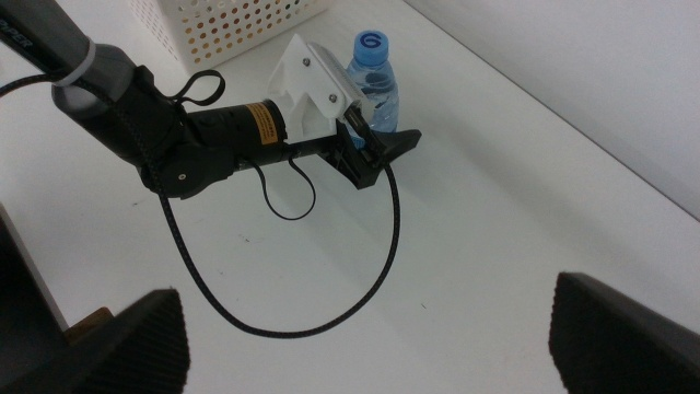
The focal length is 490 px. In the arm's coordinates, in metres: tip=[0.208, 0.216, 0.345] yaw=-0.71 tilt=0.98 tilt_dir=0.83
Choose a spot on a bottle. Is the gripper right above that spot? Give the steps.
Bottle: pixel (375, 76)
Going straight down, the gripper lands: below the image
Gap right in the image ≈ 0.027 m
Gap up in the image ≈ 0.326 m
Image right, in the arm's axes = (cos(yaw), sin(yaw)) = (cos(-0.71), sin(-0.71)) = (0.758, -0.652)
Image up, in the arm's axes = (-sin(yaw), cos(yaw)) = (0.652, 0.758)
Move = gap right × image right + gap up × image up = 0.027 × (0.758, -0.652) + 0.326 × (0.652, 0.758) = (0.233, 0.230) m
Target = tip + move = (0.208, 0.216) + (0.233, 0.230) = (0.441, 0.446) m
Length of the move = √(0.233² + 0.230²) = 0.327 m
Lined up (within 0.02 m)? 0.327 ≥ 0.02, so no
